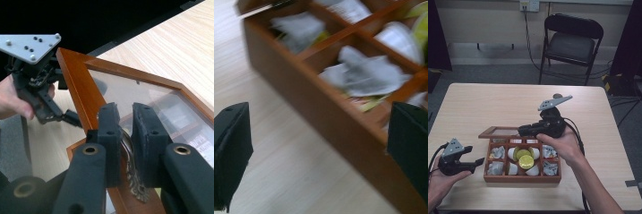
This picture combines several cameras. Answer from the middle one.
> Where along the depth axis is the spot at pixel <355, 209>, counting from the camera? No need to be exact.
Looks like 0.15 m.
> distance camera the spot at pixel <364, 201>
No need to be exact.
About 0.16 m from the camera.
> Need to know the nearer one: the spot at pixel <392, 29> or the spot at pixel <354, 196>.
Closer: the spot at pixel <354, 196>
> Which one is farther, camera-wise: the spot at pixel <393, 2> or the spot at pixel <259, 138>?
The spot at pixel <393, 2>, by depth.
